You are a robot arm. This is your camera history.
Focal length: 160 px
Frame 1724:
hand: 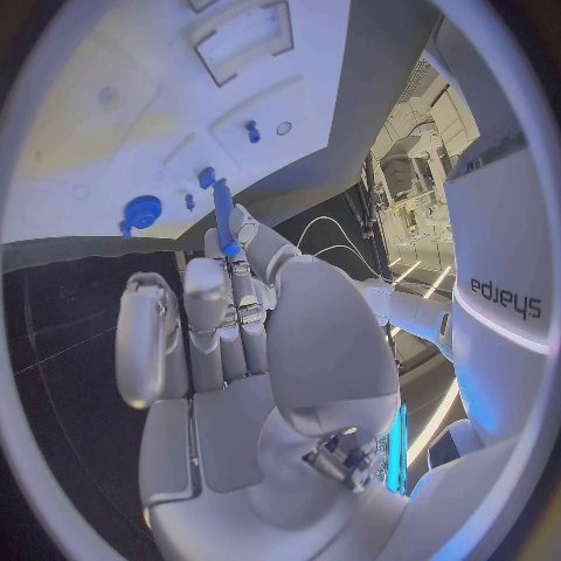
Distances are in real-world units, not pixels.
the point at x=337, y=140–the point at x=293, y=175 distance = 12.0cm
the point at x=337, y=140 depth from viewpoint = 25.5cm
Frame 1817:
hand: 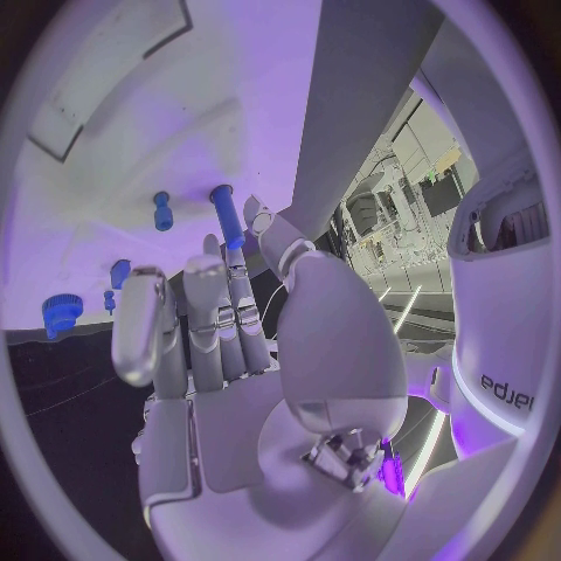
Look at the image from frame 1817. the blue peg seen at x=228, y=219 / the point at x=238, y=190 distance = 4.1cm
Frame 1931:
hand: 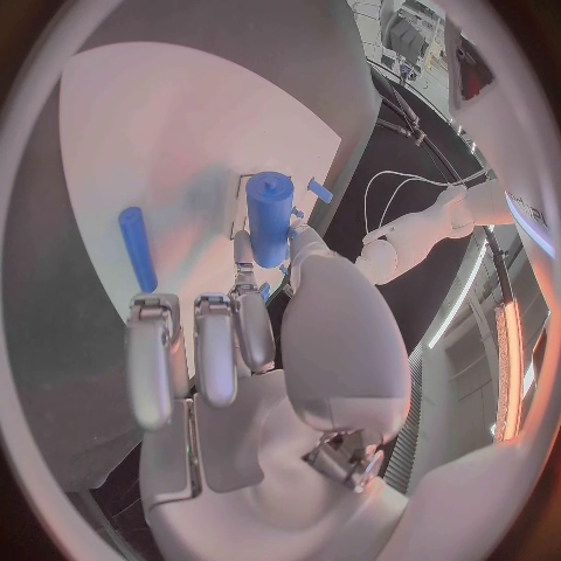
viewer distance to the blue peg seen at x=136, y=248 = 7.1cm
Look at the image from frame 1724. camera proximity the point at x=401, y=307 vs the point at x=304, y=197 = The point at x=401, y=307
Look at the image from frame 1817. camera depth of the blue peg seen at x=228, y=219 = 11.7cm
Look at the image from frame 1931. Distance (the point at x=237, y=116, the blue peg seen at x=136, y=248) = 10.0cm
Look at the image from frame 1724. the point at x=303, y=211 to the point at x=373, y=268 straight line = 40.1cm
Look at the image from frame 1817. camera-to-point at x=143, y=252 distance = 12.7cm
